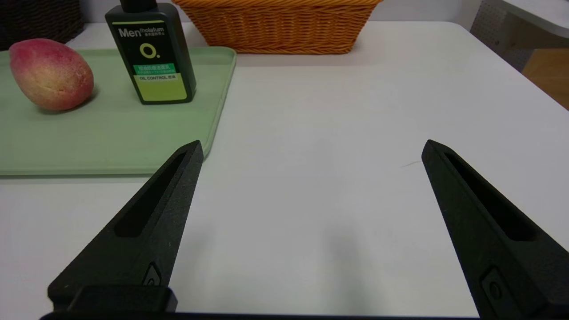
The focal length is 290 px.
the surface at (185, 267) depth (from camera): 0.196 m
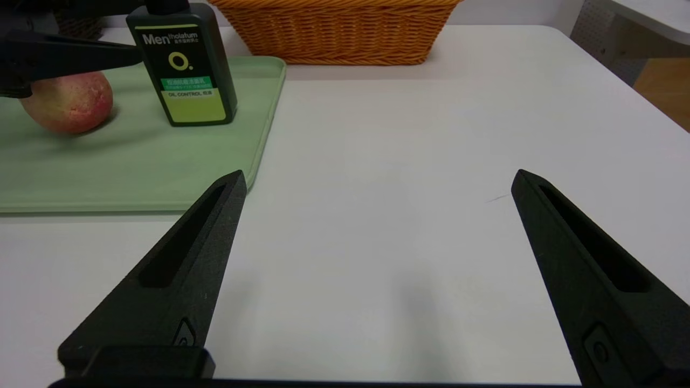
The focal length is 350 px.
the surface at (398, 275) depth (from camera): 0.219 m
